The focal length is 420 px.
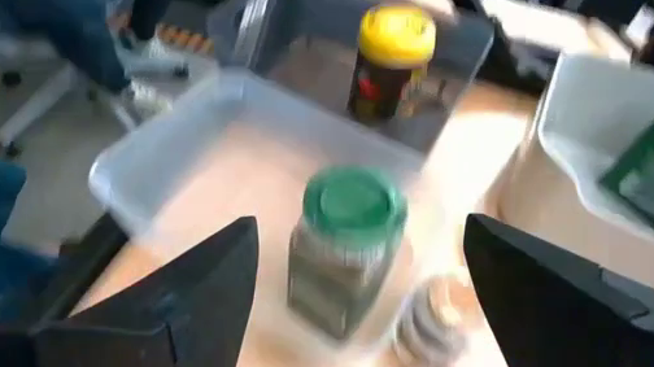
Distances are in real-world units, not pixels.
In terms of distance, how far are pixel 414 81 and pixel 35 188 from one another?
131.3cm

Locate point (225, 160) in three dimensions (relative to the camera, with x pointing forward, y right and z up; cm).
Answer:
(33.2, -8.1, 1.9)

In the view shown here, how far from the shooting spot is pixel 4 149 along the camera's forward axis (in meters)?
1.279

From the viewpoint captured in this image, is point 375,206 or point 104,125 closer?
point 375,206

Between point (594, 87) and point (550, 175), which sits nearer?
point (550, 175)

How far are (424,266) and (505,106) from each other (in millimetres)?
206

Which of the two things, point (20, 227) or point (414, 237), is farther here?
point (20, 227)

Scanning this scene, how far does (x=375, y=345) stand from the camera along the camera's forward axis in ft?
0.835

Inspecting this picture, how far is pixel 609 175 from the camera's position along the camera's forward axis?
0.332 m

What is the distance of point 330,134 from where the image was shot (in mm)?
309

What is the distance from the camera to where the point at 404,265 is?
29.1 centimetres

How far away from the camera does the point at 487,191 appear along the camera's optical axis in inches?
13.40

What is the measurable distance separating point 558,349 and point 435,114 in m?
0.223

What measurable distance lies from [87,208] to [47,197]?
0.129 meters

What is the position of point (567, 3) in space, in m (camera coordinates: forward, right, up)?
(1.245, 0.718, 0.539)

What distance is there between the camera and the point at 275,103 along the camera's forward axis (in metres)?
0.309

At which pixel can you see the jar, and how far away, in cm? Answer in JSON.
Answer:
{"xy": [345, 252], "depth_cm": 17.6}

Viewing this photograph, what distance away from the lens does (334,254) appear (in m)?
0.179
